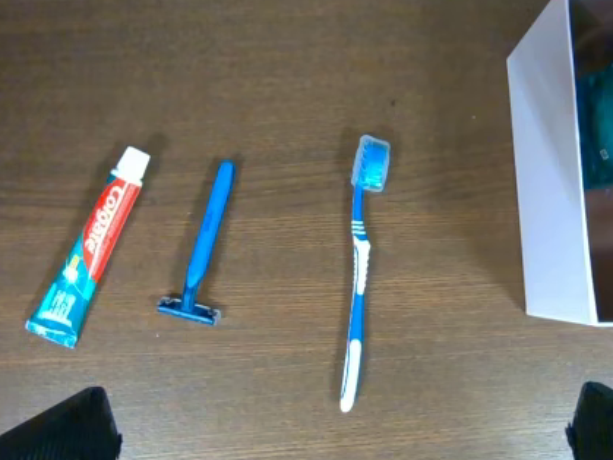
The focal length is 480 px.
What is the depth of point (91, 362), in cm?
33.0
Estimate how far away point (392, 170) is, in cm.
34.5
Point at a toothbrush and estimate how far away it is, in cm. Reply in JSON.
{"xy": [370, 163], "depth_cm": 33.0}
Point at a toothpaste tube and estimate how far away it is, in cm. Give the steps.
Position in the image: (56, 323)
Opposite edges: (48, 338), (141, 152)
Apparent size = √((141 - 48)² + (338 - 152)²) = 208 px
Real size ≈ 14.1 cm
Distance from the camera = focal length · real size / apparent size = 480 · 14.1 / 208 = 32.5 cm
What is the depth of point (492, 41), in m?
0.355
